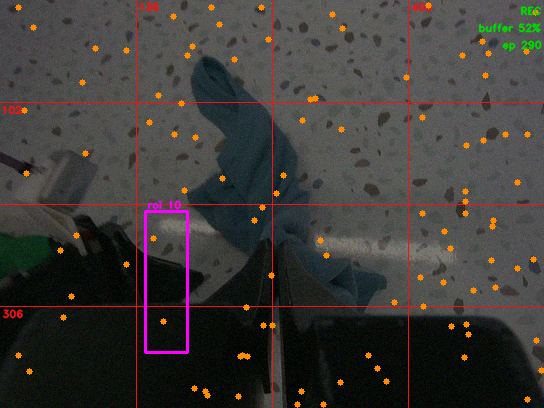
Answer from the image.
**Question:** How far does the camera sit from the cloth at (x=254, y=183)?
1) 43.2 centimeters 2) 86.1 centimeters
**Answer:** 1

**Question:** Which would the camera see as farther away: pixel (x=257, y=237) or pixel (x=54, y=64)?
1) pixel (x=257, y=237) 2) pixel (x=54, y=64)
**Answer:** 2

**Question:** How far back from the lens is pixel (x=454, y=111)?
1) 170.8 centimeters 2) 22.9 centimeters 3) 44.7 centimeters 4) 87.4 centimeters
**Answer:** 3

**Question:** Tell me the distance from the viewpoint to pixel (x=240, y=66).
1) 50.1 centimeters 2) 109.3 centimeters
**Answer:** 1

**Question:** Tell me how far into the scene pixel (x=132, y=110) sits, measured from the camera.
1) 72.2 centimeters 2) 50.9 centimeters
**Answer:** 2

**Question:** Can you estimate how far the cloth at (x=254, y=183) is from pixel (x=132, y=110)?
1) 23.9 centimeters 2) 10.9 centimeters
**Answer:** 1

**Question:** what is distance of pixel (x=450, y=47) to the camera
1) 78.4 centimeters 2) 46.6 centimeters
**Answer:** 2

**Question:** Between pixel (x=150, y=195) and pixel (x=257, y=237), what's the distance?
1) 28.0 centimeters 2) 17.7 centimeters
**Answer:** 2

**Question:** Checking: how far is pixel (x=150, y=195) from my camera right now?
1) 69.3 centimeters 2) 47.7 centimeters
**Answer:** 2

